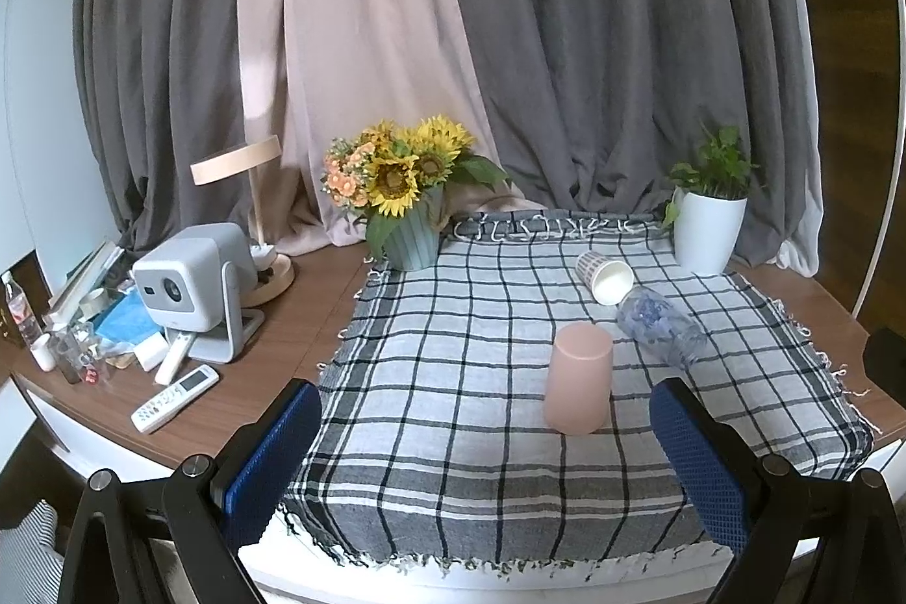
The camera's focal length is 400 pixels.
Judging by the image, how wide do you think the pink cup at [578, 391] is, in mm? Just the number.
63

